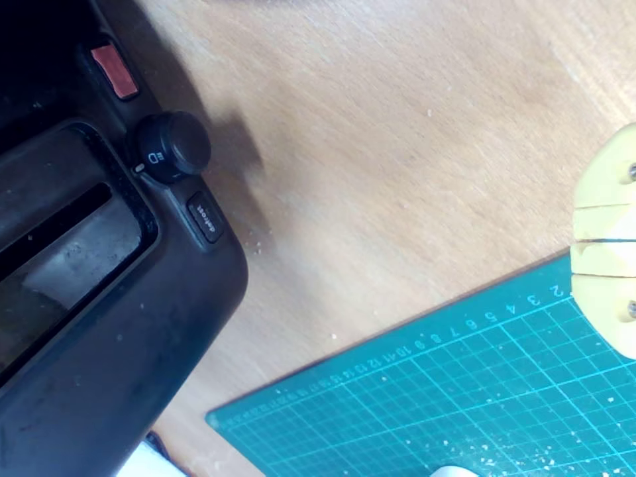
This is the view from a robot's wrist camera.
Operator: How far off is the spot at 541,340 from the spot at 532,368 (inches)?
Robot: 1.0 in.
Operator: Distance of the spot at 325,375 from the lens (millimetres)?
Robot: 403 mm.
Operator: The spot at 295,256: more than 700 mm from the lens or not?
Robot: Nope.
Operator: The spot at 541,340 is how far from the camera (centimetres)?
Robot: 30.5 cm.
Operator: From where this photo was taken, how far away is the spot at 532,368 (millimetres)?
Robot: 319 mm.
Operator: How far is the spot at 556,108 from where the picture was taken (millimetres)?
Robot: 231 mm.
